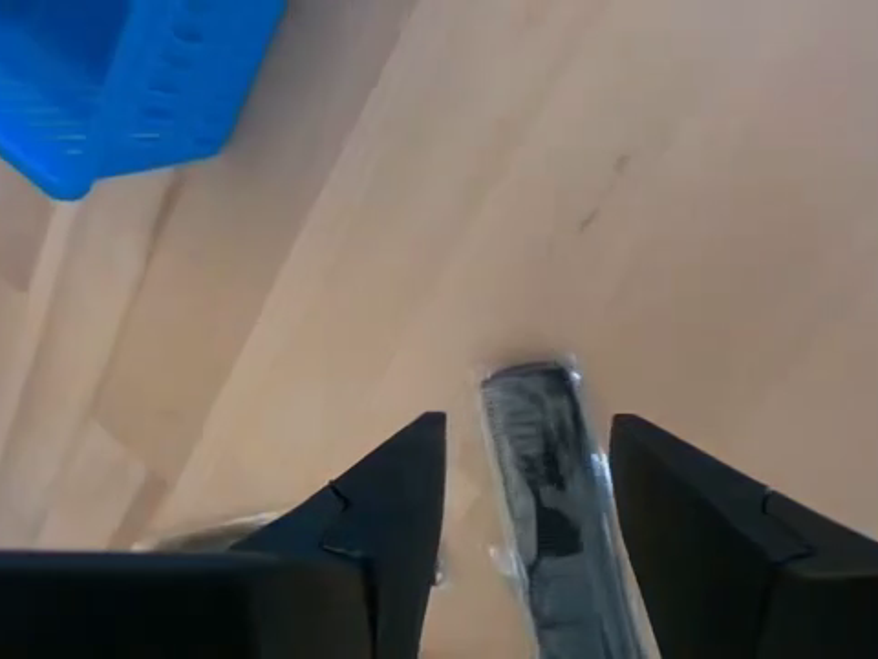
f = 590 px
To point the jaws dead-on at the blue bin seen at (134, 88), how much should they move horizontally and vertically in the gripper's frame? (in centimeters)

Move 9.1 centimeters left and 6.3 centimeters up.

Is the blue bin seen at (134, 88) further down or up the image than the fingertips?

The blue bin seen at (134, 88) is further up in the image.

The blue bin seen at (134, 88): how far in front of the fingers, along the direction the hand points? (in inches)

2.2 inches from the fingertips.

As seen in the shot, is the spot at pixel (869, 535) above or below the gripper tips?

The spot at pixel (869, 535) appears below the gripper tips in the shot.

